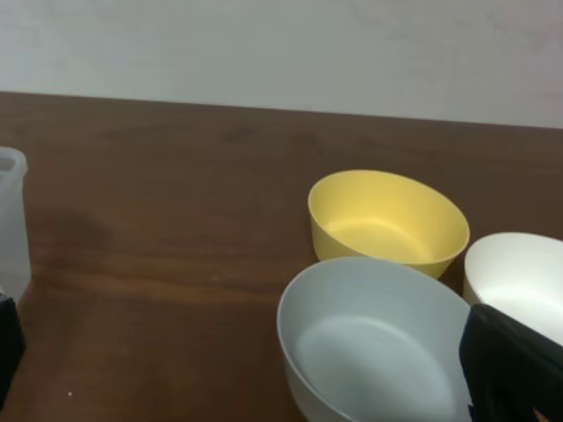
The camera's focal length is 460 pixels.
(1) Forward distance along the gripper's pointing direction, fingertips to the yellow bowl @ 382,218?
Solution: 11.3 in
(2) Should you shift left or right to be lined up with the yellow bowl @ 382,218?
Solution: right
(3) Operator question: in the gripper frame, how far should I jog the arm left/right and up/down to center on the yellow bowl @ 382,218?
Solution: 5.2 in to the right, then 5.5 in down
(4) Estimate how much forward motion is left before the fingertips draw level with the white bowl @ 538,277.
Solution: 8.0 in
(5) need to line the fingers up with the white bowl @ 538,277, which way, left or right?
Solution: right
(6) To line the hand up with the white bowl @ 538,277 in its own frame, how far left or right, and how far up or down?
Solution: 8.8 in to the right, then 5.6 in down
